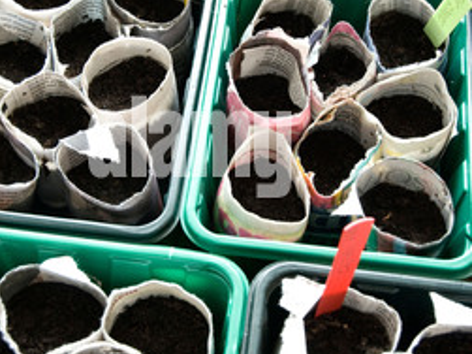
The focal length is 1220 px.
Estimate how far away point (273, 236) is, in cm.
67.4
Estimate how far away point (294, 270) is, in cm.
64.5
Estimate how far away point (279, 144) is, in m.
0.697
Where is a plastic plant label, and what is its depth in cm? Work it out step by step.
Location: (345, 264)
Opposite edges: (322, 315), (363, 219)
Apparent size = sqrt((363 - 322)^2 + (315 - 219)^2) = 104 px
Physical size ≈ 5.2 cm
Depth = focal length * physical size / apparent size = 1220 * 5.2 / 104 = 61.0 cm
